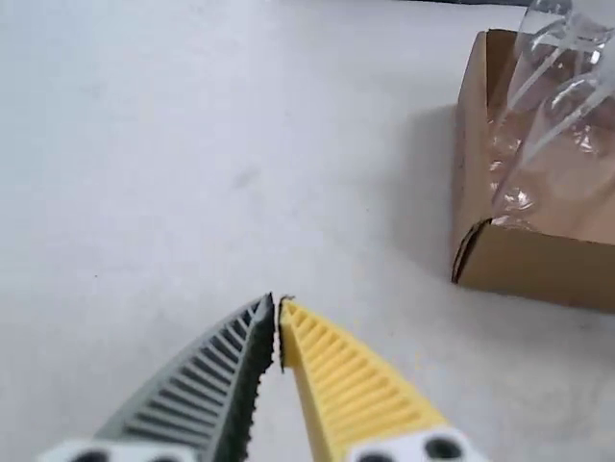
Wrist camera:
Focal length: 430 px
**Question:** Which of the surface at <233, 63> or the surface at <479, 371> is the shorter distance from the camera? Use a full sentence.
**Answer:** Of the surface at <233, 63> and the surface at <479, 371>, the lower depth value goes to the surface at <479, 371>.

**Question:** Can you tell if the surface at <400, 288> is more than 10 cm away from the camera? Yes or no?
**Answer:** yes

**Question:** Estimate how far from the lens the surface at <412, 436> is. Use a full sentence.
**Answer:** The surface at <412, 436> has a depth from the camera of 7.9 cm.

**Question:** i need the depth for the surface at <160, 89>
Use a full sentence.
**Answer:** From the lens, the surface at <160, 89> is about 33.2 cm away.

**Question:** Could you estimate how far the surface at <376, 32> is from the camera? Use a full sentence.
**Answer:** The depth of the surface at <376, 32> is 36.9 cm.

